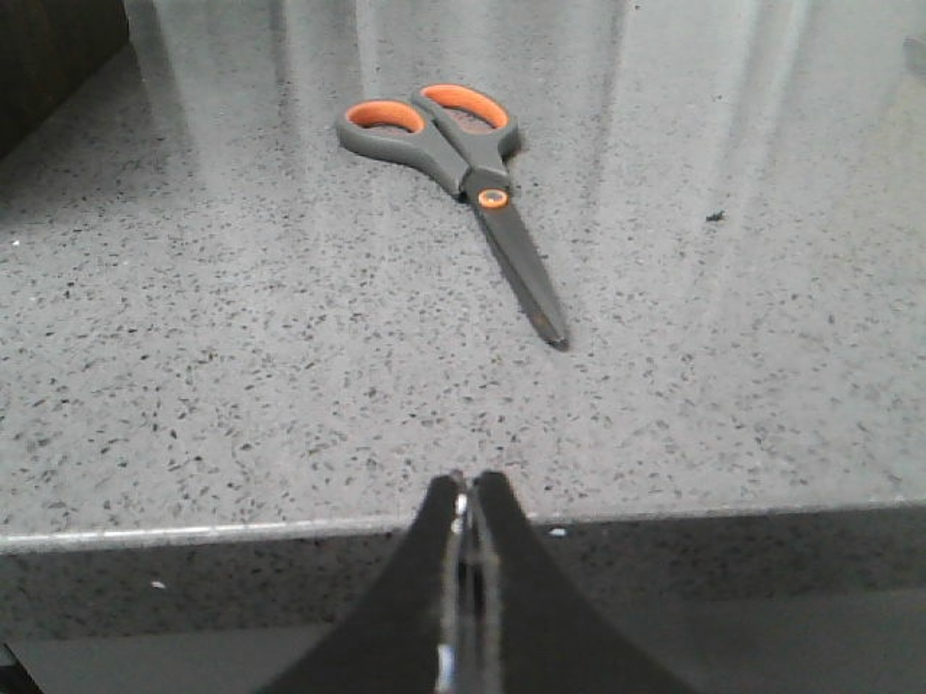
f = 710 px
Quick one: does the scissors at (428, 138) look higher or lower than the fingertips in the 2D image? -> The scissors at (428, 138) is higher in the 2D image.
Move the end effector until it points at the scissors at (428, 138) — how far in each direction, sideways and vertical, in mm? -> Move 15 mm to the left and 42 mm up.
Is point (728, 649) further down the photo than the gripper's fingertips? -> Yes.
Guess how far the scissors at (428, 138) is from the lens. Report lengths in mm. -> Looks like 306 mm.
